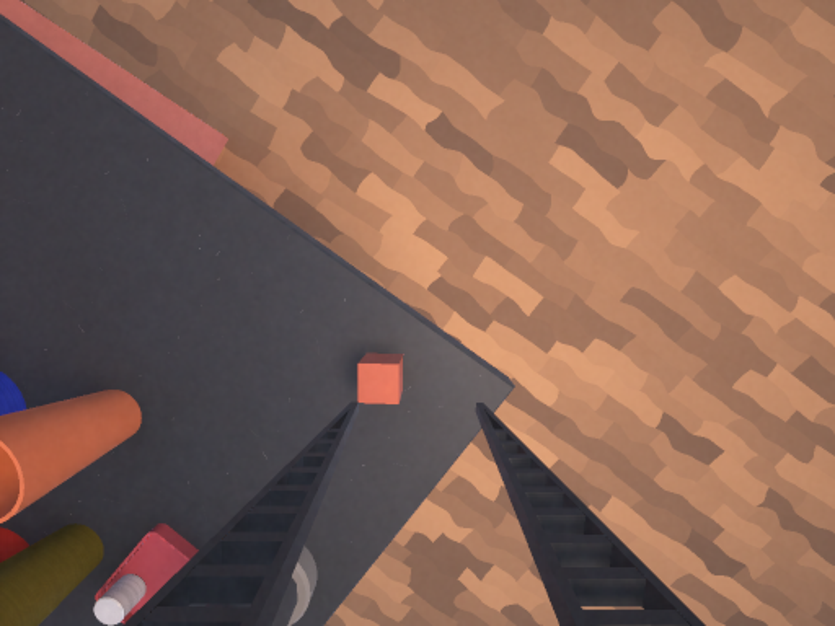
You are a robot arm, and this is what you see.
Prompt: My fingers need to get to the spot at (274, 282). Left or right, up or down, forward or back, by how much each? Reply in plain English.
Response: Approximately 124mm to the left, 60mm up and 118mm forward.

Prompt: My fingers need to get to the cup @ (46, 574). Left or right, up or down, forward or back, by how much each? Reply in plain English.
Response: Approximately 317mm to the left, 187mm down and 79mm forward.

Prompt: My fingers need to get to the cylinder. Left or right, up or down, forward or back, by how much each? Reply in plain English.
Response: Approximately 276mm to the left, 231mm down and 97mm forward.

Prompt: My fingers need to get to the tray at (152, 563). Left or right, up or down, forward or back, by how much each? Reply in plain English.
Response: Approximately 262mm to the left, 216mm down and 118mm forward.

